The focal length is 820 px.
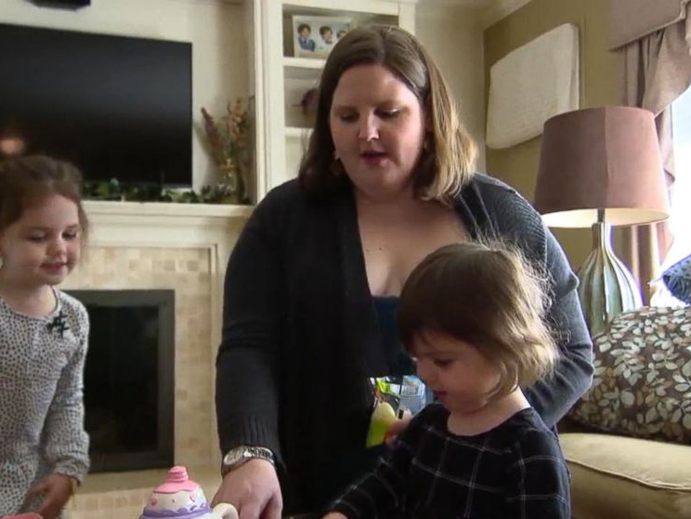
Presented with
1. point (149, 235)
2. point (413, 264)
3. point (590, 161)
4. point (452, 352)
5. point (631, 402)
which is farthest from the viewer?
point (149, 235)

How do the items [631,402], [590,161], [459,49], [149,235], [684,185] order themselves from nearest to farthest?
[631,402] < [590,161] < [684,185] < [149,235] < [459,49]

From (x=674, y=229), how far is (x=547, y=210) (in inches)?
24.1

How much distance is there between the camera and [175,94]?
3046mm

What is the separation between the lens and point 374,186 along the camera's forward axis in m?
1.01

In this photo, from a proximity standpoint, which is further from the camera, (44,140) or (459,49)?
(459,49)

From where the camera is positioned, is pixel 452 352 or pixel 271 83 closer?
pixel 452 352

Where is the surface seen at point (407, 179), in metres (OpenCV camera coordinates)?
(0.08, -0.10, 1.02)

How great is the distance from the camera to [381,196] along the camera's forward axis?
3.43ft

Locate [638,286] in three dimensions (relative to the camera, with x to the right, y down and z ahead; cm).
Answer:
(90, 8, 251)

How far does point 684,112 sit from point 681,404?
3.96 feet

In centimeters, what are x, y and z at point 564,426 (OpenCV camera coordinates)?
(51, 39, 192)

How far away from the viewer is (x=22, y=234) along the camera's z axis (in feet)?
3.46

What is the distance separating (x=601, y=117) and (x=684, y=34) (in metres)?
0.53

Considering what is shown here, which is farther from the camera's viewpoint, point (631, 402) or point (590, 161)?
point (590, 161)

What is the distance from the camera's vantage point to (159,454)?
9.82ft

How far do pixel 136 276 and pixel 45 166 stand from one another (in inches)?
74.3

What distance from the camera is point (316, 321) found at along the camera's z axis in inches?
39.5

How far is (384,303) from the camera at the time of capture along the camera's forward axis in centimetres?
100

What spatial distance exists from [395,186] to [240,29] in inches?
94.7

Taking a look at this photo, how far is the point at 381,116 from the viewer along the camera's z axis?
956mm

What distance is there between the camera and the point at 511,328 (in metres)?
0.77

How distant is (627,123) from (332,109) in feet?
4.34
